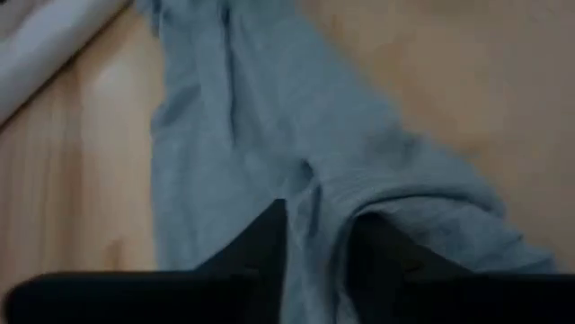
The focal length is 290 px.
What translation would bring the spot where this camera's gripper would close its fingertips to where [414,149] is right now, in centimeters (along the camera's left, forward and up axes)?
(-7.2, 8.1, 2.9)

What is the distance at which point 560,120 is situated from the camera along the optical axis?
175mm

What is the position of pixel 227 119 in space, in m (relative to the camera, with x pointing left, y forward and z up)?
(0.052, 0.246, 0.038)

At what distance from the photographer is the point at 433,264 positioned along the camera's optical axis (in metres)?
0.06

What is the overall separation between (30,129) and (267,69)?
1.086 ft

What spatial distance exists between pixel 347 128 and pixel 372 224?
12.7cm

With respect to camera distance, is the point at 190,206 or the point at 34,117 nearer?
the point at 190,206

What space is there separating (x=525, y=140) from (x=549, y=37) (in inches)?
3.16

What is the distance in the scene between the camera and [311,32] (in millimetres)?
259

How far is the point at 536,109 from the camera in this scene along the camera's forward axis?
181 millimetres

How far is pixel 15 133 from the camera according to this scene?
0.37m

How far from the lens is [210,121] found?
25.4 cm

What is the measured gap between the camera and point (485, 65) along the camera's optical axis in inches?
7.98

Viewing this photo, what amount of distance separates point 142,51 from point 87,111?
9.5 centimetres

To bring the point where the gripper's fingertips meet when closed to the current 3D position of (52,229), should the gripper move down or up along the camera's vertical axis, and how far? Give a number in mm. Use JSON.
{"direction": "down", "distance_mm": 45}

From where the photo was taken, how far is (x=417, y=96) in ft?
0.69

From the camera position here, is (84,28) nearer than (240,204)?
No

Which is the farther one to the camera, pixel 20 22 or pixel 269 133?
pixel 20 22

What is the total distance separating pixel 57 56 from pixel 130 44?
102 mm

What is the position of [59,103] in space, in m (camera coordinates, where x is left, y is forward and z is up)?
(0.290, 0.362, 0.076)

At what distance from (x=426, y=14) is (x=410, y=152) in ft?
0.41

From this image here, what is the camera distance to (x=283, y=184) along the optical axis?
0.670ft

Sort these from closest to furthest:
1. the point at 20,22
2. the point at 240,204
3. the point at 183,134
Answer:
1. the point at 240,204
2. the point at 183,134
3. the point at 20,22

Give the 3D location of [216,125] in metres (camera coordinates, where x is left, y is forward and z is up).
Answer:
(0.063, 0.250, 0.034)

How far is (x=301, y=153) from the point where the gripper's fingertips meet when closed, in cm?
9.7

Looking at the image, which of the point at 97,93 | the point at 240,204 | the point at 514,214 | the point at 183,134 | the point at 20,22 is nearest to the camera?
the point at 514,214

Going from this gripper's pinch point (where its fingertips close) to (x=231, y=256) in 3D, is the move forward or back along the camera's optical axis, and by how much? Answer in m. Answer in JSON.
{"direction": "back", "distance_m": 0.046}
